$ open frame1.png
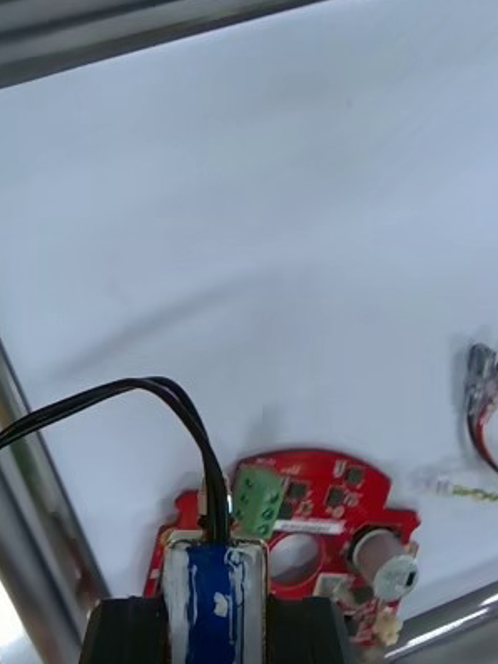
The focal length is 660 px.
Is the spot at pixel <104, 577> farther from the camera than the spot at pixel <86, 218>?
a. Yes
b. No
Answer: a
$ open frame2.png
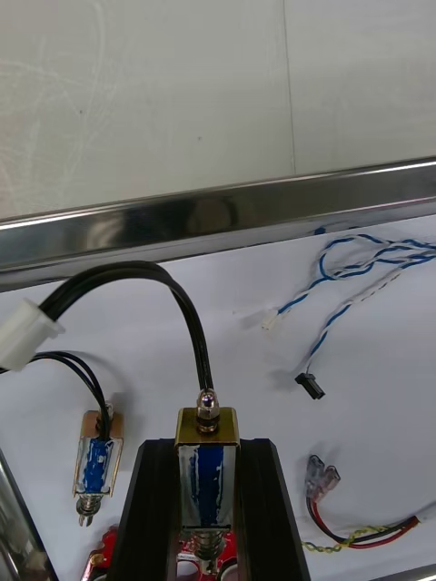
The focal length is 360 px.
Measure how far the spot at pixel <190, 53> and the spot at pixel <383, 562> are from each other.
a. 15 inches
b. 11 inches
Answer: b
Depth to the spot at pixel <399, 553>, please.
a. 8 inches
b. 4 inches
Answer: a
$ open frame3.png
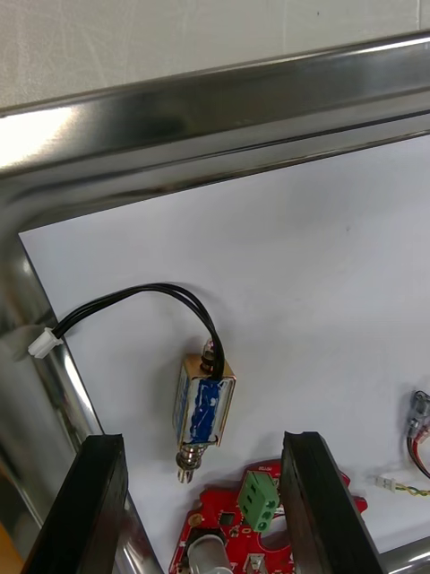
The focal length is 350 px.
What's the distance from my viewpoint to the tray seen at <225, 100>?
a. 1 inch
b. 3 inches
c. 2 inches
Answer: b
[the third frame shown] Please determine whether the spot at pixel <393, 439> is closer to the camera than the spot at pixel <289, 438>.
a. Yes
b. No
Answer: b
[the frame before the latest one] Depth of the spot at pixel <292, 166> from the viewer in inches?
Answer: 5 inches
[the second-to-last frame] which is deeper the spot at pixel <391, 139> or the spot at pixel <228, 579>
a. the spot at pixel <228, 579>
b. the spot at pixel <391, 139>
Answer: a
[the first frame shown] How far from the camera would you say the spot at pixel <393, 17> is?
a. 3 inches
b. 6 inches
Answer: b
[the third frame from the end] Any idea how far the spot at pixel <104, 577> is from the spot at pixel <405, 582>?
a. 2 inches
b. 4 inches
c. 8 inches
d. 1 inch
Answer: b
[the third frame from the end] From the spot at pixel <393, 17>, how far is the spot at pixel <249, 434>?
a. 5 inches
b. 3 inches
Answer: a
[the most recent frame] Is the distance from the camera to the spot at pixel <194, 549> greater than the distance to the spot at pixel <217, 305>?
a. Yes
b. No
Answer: a
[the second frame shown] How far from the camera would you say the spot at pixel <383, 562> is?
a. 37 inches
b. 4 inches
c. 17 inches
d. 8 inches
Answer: d
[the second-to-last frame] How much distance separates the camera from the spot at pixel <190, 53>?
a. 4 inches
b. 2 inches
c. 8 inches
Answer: a
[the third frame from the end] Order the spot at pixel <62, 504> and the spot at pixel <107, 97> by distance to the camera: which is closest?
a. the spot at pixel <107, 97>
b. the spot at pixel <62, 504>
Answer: a
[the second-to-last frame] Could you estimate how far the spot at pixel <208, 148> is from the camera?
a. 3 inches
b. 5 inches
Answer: b
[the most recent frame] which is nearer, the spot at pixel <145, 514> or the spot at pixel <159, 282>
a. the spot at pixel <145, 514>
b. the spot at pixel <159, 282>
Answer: b
